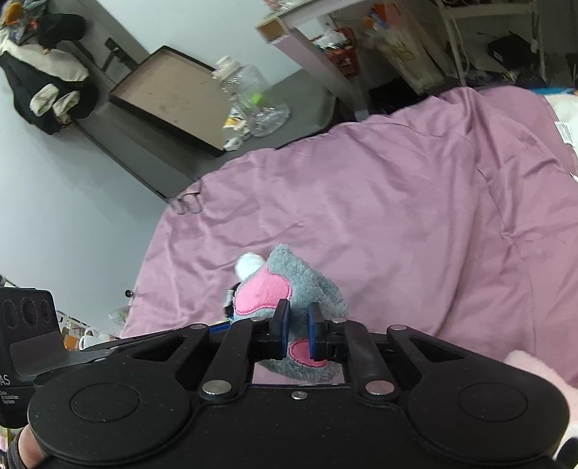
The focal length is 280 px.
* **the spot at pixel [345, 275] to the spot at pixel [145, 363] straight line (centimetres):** 27
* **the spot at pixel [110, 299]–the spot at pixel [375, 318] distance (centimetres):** 156
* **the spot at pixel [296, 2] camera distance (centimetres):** 32
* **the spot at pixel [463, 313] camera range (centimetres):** 21
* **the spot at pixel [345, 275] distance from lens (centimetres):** 31
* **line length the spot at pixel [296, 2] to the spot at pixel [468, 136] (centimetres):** 32
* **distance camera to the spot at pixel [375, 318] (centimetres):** 26
